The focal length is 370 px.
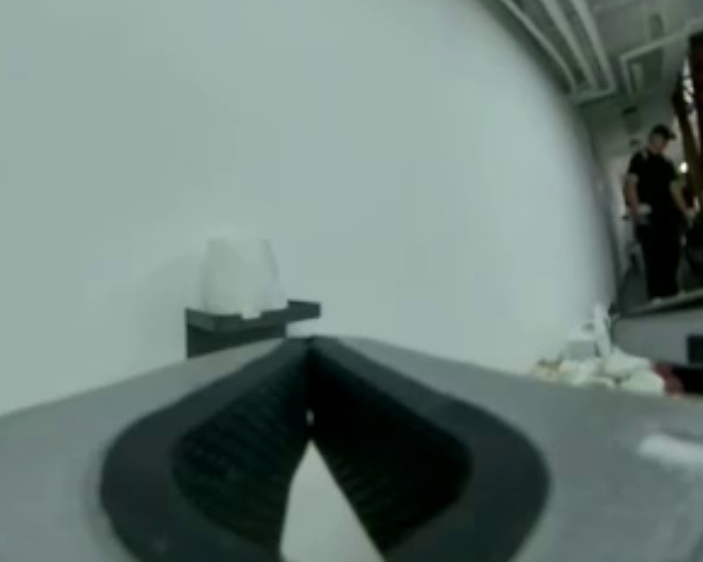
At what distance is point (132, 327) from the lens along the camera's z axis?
0.47 m

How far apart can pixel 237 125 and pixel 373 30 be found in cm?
61.7

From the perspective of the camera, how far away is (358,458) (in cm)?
10.9

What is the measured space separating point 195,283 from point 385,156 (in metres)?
0.59

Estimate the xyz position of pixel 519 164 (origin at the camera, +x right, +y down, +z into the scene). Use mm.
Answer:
(859, -539, 1742)

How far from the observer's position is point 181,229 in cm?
51.3

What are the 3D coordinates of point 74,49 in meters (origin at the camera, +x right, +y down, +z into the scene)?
(-0.380, -0.295, 0.342)

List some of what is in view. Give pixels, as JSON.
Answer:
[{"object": "roll", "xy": [237, 271]}]

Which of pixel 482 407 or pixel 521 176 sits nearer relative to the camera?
pixel 482 407

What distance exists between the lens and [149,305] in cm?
48.8

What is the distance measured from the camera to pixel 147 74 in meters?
0.43

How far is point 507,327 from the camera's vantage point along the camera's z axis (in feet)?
4.85

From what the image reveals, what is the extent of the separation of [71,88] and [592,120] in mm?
5813

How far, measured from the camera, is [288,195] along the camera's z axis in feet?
2.21

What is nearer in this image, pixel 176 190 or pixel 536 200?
pixel 176 190

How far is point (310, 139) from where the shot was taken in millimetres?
711

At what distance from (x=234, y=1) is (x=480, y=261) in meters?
1.12
